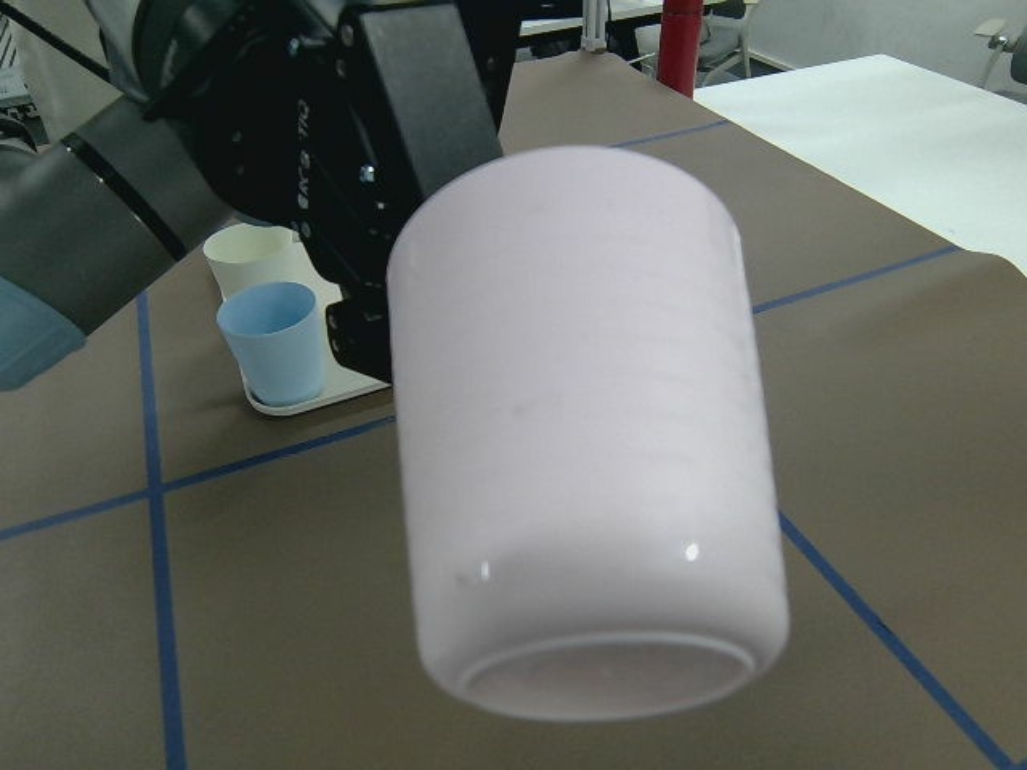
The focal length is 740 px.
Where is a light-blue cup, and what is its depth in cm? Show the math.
Location: (268, 321)
Edge pixels: (259, 284), (290, 403)
Size in pixels = sqrt((290 - 259)^2 + (403 - 284)^2) = 123 px
Physical size: about 10.3 cm
Distance = focal length * physical size / size in pixels = 740 * 10.3 / 123 = 62.0 cm
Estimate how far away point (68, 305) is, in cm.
31.7
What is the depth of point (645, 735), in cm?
40.1
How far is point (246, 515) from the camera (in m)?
0.531
